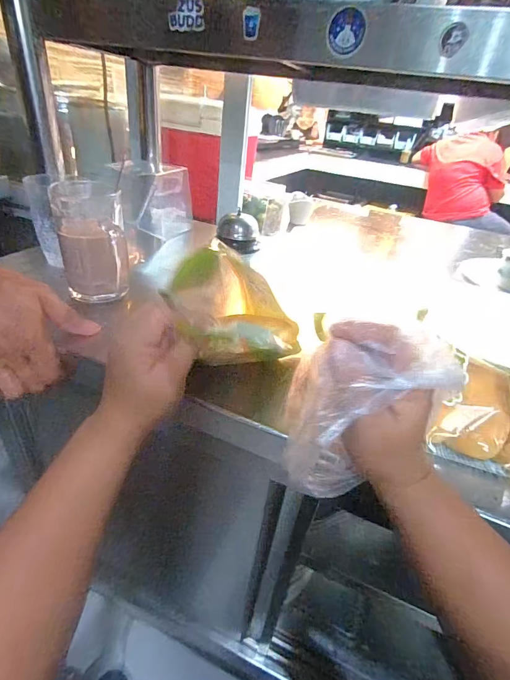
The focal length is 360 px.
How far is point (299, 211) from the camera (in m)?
1.035
